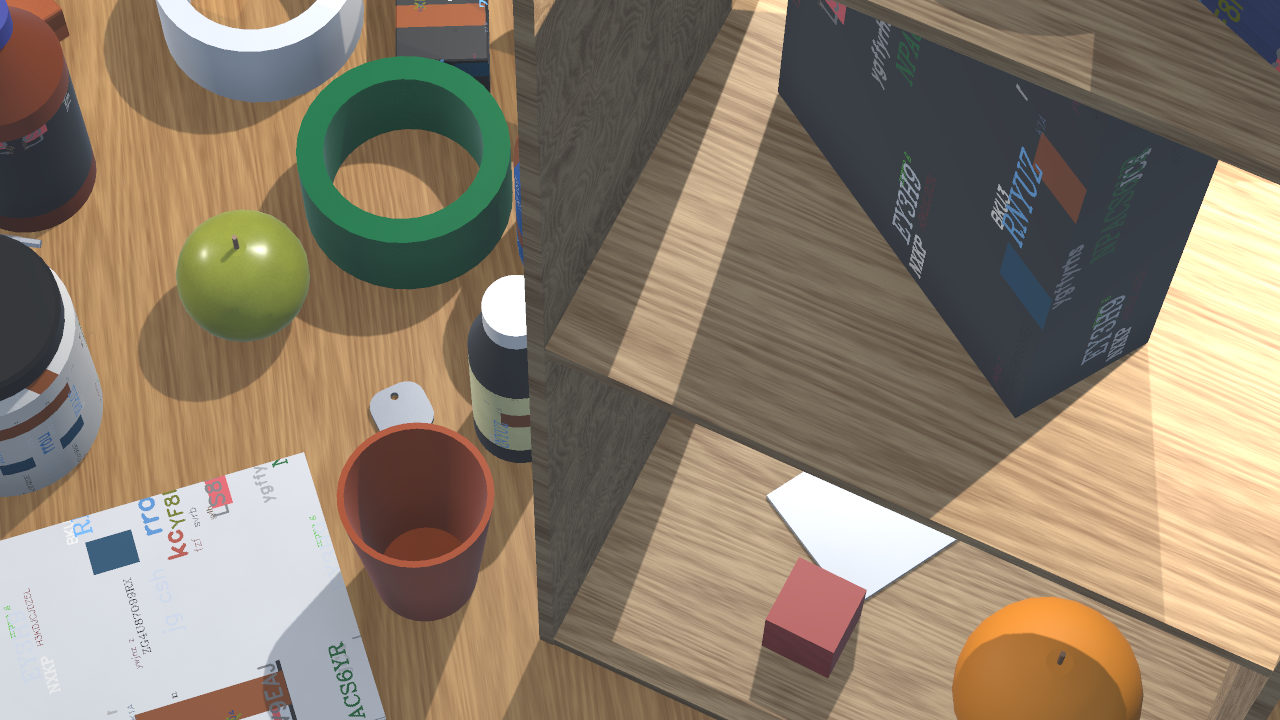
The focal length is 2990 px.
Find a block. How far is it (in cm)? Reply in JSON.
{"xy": [813, 617], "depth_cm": 132.9}
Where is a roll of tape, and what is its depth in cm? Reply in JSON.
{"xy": [390, 108], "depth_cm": 146.0}
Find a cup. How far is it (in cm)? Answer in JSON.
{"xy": [418, 516], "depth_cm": 137.5}
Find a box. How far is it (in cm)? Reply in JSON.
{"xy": [997, 196], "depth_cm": 98.7}
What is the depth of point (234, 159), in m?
1.47
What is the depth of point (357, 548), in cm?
129.3
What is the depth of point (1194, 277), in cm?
110.1
